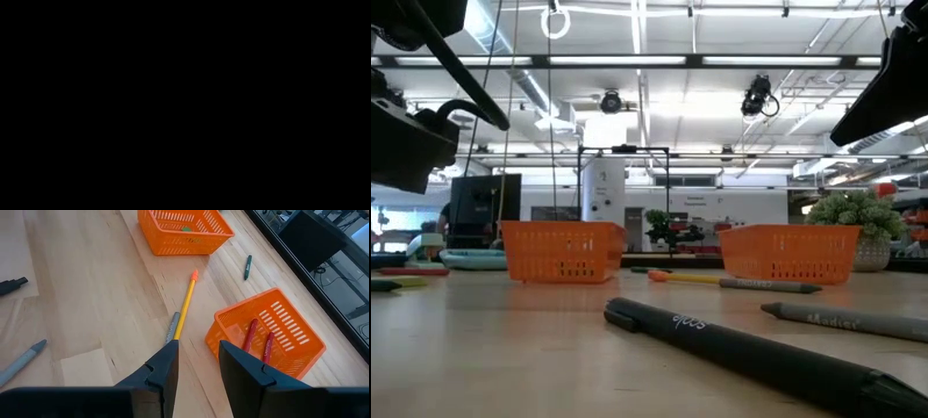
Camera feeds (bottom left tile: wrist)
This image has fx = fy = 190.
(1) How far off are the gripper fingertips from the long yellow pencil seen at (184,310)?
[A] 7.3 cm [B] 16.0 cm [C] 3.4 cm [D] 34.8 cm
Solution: [B]
